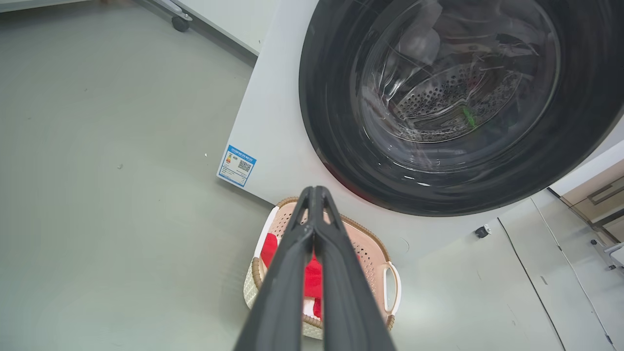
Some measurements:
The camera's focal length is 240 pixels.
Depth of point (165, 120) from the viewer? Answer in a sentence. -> The camera depth at point (165, 120) is 66.6 cm.
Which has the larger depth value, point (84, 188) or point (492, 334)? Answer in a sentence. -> Of the pair point (84, 188) and point (492, 334), the one farther out is point (492, 334).
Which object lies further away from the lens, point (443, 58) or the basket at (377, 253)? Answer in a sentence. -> In terms of distance to the camera, between point (443, 58) and the basket at (377, 253) the larger belongs to the basket at (377, 253).
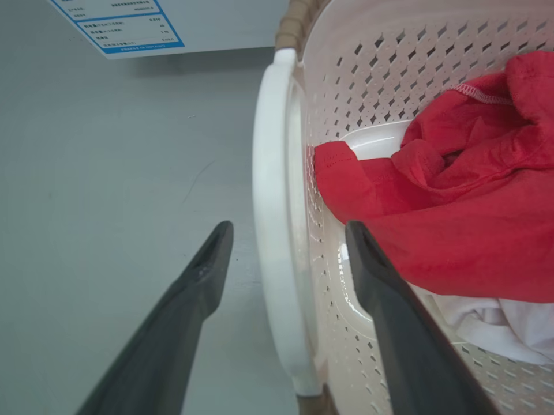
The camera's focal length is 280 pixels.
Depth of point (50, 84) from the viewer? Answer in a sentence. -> The camera depth at point (50, 84) is 30.0 cm.
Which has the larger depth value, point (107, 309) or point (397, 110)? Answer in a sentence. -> Of the pair point (107, 309) and point (397, 110), the one farther out is point (107, 309).
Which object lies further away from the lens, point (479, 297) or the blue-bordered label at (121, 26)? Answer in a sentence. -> In terms of distance to the camera, between point (479, 297) and the blue-bordered label at (121, 26) the larger belongs to the blue-bordered label at (121, 26).
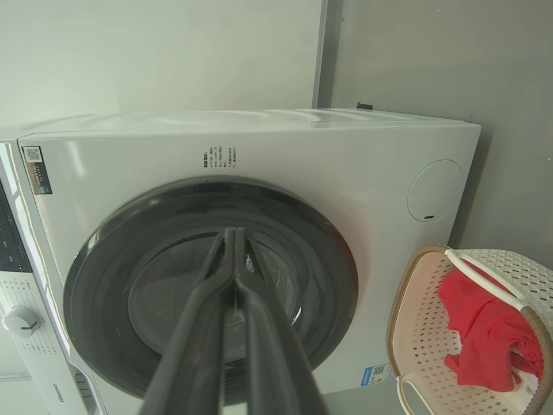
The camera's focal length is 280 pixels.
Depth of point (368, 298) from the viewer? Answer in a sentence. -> The camera depth at point (368, 298) is 55.7 cm.
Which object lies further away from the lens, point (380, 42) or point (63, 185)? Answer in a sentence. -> In terms of distance to the camera, between point (380, 42) and point (63, 185) the larger belongs to point (380, 42).
